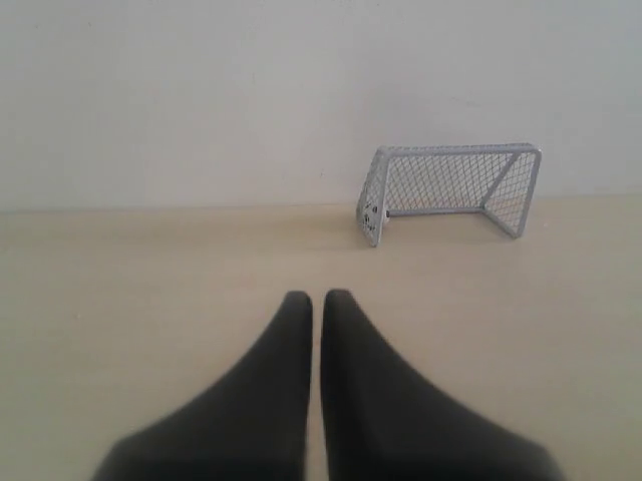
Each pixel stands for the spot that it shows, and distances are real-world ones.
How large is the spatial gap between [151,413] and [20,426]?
0.089 m

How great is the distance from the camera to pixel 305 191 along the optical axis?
2.293ft

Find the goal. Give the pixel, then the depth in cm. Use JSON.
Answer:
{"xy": [451, 187], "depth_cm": 69.6}

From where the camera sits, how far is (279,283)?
52.4cm

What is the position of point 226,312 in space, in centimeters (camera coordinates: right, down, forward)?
(-8.9, 9.1, 47.6)

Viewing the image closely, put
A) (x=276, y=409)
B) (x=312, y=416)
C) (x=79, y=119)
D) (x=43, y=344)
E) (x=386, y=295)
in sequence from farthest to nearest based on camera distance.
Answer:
(x=79, y=119)
(x=386, y=295)
(x=43, y=344)
(x=312, y=416)
(x=276, y=409)

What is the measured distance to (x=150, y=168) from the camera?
651 mm

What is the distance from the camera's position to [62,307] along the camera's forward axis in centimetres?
47.8

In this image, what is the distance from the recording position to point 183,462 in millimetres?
50

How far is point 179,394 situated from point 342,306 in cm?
31.9

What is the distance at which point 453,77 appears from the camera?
649 mm

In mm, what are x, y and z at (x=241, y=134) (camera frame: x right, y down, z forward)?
(-102, -109, 645)

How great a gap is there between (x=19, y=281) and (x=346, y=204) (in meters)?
0.413

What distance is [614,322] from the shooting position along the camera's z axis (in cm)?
47.8

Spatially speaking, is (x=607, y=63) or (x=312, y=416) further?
(x=607, y=63)

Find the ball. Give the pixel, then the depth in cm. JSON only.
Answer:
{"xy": [372, 214], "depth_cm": 61.2}

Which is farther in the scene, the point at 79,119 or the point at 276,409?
the point at 79,119

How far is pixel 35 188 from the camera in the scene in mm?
645

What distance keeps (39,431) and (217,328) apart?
0.154 meters
